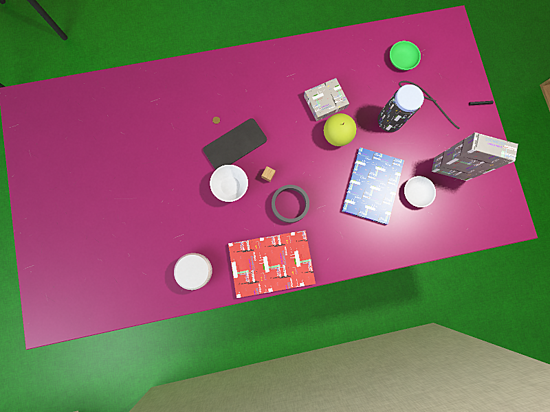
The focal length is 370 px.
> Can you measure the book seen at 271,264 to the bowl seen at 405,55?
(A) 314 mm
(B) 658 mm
B
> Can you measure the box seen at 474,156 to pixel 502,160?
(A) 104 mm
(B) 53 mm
B
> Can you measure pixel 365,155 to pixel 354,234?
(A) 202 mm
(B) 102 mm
A
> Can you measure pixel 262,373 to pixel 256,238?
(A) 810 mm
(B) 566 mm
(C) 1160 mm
A
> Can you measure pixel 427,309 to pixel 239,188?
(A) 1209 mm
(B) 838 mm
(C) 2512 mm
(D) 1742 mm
A
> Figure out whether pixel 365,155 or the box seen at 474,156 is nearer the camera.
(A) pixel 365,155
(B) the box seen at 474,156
B
